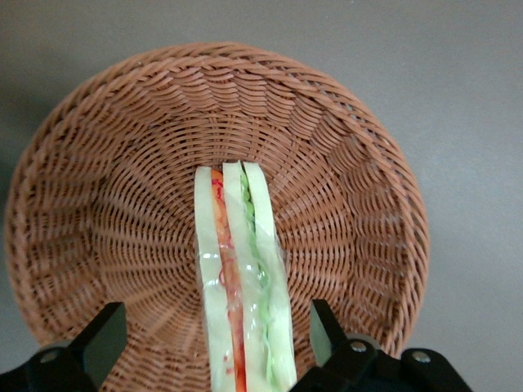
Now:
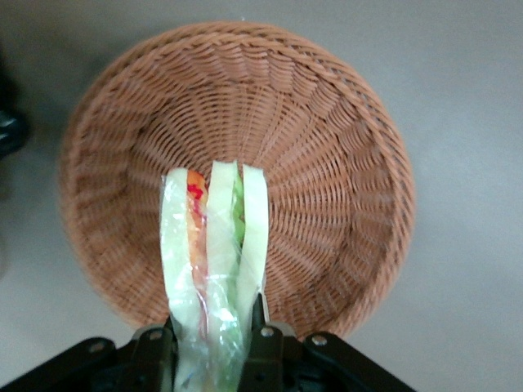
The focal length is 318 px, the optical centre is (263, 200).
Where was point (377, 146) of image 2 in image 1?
[374, 161]
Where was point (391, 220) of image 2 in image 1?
[402, 241]
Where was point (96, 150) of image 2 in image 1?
[49, 210]
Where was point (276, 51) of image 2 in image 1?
[243, 71]
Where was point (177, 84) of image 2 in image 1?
[137, 123]
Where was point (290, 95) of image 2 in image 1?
[266, 118]
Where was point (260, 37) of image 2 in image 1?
[222, 57]
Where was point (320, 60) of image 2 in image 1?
[294, 74]
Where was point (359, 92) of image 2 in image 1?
[343, 103]
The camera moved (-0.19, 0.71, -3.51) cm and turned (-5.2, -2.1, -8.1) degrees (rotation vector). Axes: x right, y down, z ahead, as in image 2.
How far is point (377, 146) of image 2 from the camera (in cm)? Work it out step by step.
In image 1: (374, 161)
Lens distortion: small
Without the rotation = (374, 161) rotated by (5.2, 2.1, 8.1) degrees = (395, 148)
Shift in x = 395 − 377 = 18 px
Pixels from centre = 395 − 263 = 132 px
Depth = (focal length × move right − pixels from centre × move ahead) / shift = (318 × (-0.19) − 132 × (-3.51)) / 18 = (-60.42 − (-463.32)) / 18 = 402.9 / 18 = 22.4 cm
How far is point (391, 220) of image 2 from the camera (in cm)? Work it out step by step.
In image 1: (402, 241)
Lens distortion: small
Without the rotation = (402, 241) rotated by (5.2, 2.1, 8.1) degrees = (409, 233)
Shift in x = 409 − 391 = 18 px
Pixels from centre = 409 − 263 = 146 px
Depth = (focal length × move right − pixels from centre × move ahead) / shift = (318 × (-0.19) − 146 × (-3.51)) / 18 = (-60.42 − (-512.46)) / 18 = 452.04 / 18 = 25.1 cm
